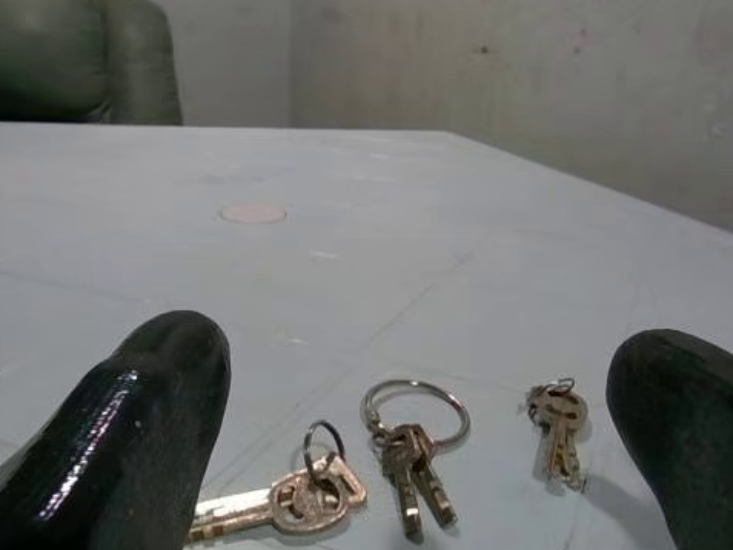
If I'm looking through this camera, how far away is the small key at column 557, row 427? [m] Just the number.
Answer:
0.240
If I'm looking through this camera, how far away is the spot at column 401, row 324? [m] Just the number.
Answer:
0.318
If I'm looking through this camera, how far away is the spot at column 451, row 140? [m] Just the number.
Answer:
0.837
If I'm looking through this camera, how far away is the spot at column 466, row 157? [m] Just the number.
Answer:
0.763
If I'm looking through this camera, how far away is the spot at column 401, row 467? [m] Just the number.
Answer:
0.211
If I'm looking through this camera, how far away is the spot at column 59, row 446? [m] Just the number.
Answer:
0.063
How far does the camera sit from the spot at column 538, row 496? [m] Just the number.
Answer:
0.208
